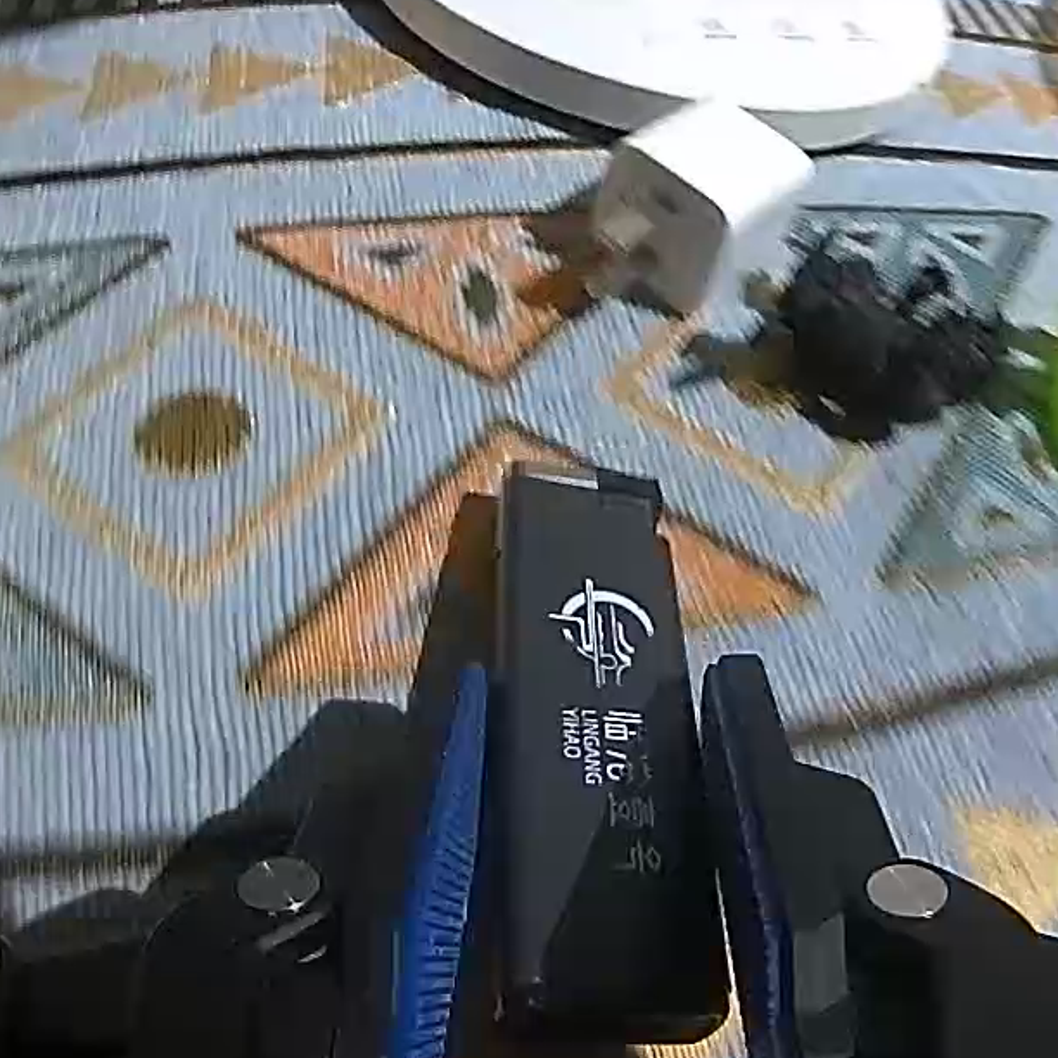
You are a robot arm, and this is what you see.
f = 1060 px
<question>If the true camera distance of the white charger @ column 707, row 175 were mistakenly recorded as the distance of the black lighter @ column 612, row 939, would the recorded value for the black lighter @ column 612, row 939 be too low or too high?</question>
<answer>too high</answer>
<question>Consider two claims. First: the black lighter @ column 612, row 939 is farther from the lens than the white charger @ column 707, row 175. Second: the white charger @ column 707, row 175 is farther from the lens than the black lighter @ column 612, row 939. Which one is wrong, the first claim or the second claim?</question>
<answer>the first claim</answer>
